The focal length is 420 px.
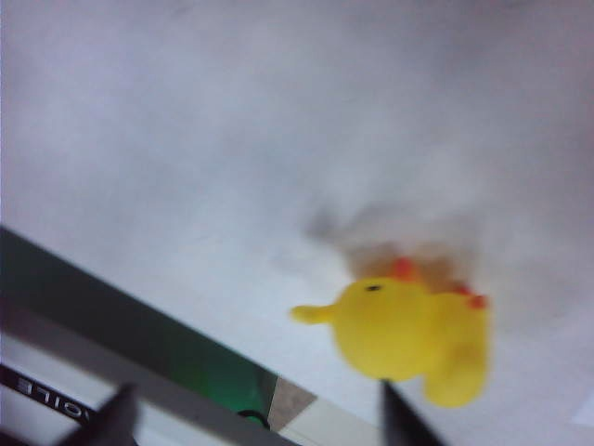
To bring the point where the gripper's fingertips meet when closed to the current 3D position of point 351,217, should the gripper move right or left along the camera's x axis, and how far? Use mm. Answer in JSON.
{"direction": "right", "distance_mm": 27}

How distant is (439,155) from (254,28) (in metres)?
0.068

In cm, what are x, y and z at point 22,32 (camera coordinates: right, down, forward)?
(-9.6, -6.5, 14.5)

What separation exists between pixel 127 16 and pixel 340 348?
130mm

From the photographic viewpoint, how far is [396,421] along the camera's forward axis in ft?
0.281

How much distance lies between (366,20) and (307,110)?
0.031 metres

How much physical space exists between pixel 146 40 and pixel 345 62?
64 millimetres

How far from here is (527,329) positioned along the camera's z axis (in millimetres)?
161

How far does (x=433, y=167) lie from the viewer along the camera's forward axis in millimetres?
135

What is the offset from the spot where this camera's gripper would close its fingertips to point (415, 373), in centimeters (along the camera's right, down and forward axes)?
(4.7, 1.4, 4.8)

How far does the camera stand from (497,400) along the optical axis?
18.7cm

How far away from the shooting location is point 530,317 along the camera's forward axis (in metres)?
0.158

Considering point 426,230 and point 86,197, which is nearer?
point 426,230

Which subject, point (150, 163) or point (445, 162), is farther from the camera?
point (150, 163)

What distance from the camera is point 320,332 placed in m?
0.191

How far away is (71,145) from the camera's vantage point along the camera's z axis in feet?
0.546

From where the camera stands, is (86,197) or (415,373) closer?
(415,373)

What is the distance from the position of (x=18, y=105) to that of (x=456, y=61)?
0.158 m

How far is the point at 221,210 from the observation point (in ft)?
0.544

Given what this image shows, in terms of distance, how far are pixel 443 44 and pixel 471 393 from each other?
4.34 inches

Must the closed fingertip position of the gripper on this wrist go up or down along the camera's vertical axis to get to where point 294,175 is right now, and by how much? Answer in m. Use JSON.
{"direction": "up", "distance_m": 0.054}

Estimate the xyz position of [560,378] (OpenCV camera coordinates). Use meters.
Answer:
(0.104, 0.063, 0.171)

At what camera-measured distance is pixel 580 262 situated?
0.140 m

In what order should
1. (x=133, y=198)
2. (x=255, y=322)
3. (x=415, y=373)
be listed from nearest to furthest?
(x=415, y=373)
(x=133, y=198)
(x=255, y=322)

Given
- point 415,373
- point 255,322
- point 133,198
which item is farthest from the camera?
point 255,322

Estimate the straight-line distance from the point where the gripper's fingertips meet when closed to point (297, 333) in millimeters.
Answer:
101

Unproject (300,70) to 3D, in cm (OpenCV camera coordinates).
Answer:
(-0.1, -4.6, 12.8)
